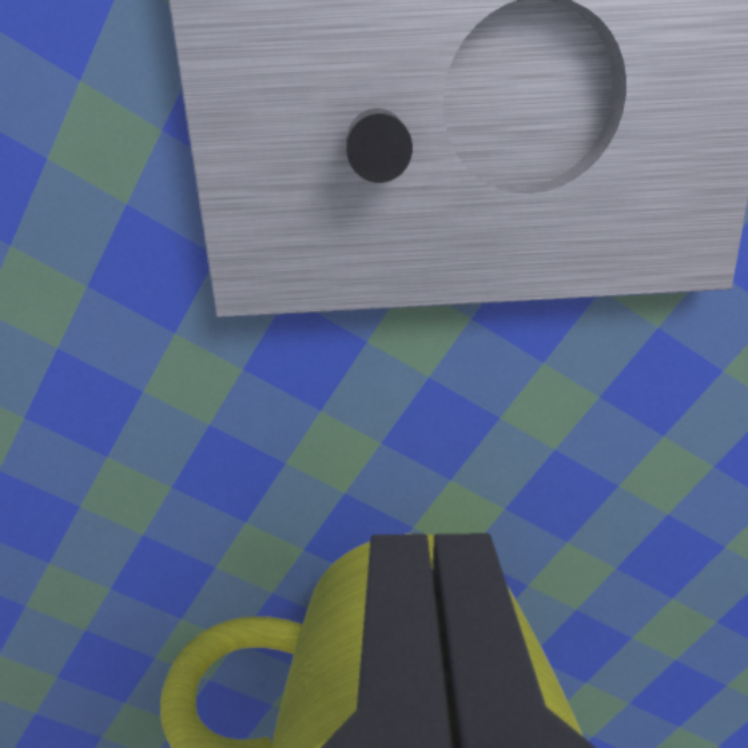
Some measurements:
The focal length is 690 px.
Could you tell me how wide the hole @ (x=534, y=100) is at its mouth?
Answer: 1.8 in
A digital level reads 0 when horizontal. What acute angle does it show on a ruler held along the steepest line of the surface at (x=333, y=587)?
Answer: 81°
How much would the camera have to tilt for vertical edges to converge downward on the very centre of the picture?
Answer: 25°
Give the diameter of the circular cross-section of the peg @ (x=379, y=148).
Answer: 0.6 in
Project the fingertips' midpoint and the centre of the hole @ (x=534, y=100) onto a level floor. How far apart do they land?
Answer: 3.1 in
